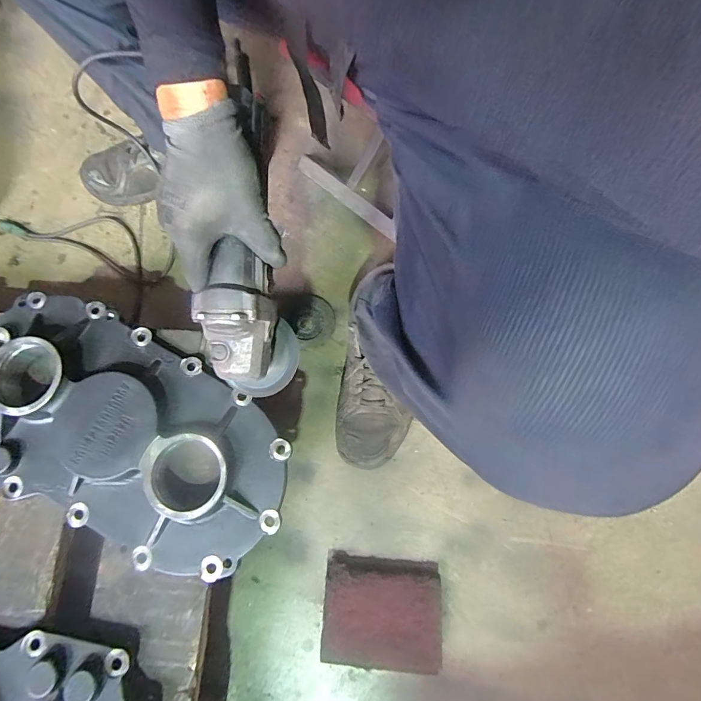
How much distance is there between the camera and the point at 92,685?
366 mm

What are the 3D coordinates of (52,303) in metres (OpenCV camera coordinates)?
(-0.362, -0.056, 0.486)

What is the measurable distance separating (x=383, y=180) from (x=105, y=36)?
0.413 metres

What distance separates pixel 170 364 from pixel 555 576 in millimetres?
564

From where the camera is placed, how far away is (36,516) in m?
0.432

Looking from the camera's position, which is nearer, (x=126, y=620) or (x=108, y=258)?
(x=126, y=620)

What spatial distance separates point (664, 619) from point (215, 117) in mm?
763

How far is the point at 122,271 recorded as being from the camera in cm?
65.5

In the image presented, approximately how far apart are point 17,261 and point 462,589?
84.6 centimetres

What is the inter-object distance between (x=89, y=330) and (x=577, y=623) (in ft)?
2.338

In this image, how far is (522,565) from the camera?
1.812 feet

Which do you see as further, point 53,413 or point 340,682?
point 340,682

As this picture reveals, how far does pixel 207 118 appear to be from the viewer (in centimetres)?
30.9

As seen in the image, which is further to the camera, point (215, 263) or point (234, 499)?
point (234, 499)

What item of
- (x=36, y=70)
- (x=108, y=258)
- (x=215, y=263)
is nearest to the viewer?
(x=215, y=263)

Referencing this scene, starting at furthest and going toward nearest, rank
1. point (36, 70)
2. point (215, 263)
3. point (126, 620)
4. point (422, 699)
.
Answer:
point (36, 70) → point (422, 699) → point (126, 620) → point (215, 263)

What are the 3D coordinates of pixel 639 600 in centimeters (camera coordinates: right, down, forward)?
(37.6, 32.7, 54.3)

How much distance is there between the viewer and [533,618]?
541 mm

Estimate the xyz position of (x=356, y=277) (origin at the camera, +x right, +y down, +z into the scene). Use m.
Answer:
(0.008, -0.117, 0.662)

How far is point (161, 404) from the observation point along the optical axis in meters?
0.440

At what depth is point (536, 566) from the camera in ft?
1.816

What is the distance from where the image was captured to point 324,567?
551 millimetres

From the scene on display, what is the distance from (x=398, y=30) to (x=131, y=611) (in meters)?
0.522
